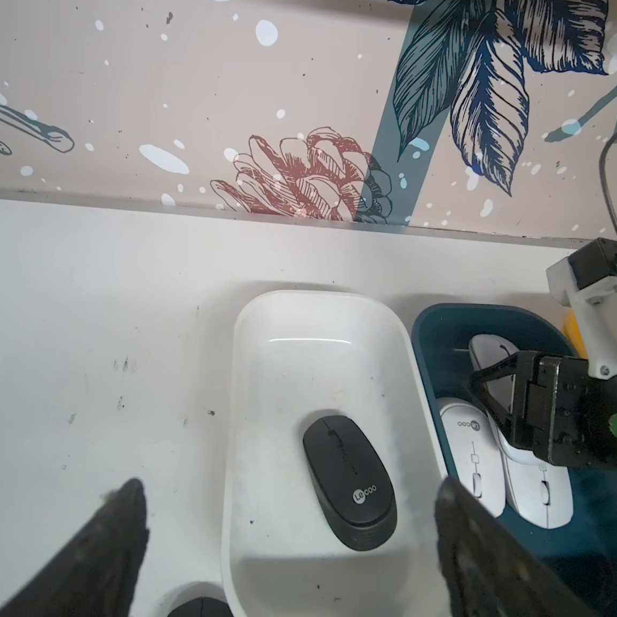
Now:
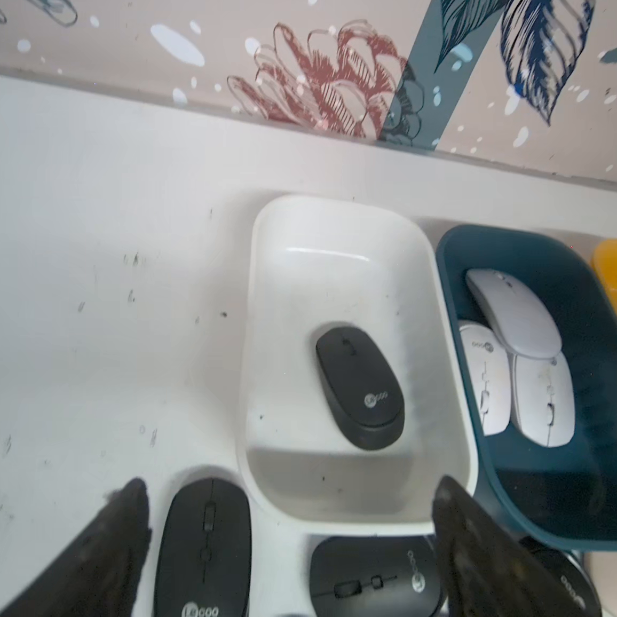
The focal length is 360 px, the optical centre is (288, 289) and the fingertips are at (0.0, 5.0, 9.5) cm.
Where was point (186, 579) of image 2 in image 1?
out of view
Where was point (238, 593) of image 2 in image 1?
out of view
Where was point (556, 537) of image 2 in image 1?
out of view
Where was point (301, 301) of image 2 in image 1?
[287, 391]
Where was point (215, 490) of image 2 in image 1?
[205, 608]
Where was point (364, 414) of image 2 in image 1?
[354, 512]
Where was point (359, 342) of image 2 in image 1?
[345, 431]
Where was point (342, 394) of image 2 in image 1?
[331, 491]
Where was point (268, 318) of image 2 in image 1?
[254, 412]
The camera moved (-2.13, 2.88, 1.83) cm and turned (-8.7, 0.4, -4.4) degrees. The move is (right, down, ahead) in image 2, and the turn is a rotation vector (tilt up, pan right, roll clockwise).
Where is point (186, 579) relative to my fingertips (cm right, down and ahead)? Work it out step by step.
In image 1: out of view, so can't triangulate
Depth by eye ≈ 21.5 cm
Right of the camera ≈ -6.1 cm
Down from the camera ≈ 16.3 cm
From the fingertips = (right, down, depth) - fingertips = (-6.1, 16.3, 21.5) - (0.0, 5.0, 9.5) = (-6.1, 11.3, 12.0) cm
Between the fingers? no
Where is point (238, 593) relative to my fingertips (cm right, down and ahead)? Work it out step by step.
In image 1: out of view, so can't triangulate
Depth by eye ≈ 21.7 cm
Right of the camera ≈ -3.0 cm
Down from the camera ≈ 17.2 cm
From the fingertips = (right, down, depth) - fingertips = (-3.0, 17.2, 21.7) - (0.0, 5.0, 9.5) = (-3.0, 12.2, 12.2) cm
Between the fingers? no
